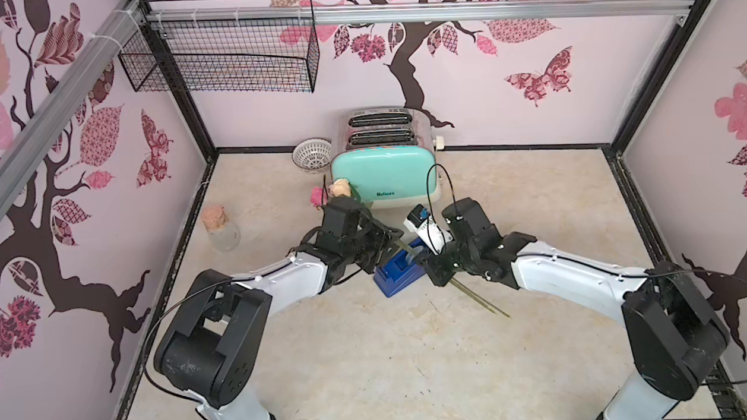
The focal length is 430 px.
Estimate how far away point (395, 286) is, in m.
0.937
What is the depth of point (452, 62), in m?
1.082
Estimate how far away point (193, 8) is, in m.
0.918
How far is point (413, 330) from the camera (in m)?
0.902
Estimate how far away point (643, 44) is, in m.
1.058
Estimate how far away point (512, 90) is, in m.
1.150
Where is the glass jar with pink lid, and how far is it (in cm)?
(224, 236), 98.4 cm
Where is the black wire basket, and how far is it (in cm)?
(158, 56), 98.0 cm
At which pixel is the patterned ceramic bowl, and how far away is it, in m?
(313, 154), 1.189 m
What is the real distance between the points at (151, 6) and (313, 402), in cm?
88.5
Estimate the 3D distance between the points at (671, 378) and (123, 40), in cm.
103.8
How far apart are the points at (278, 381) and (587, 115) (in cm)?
103.9
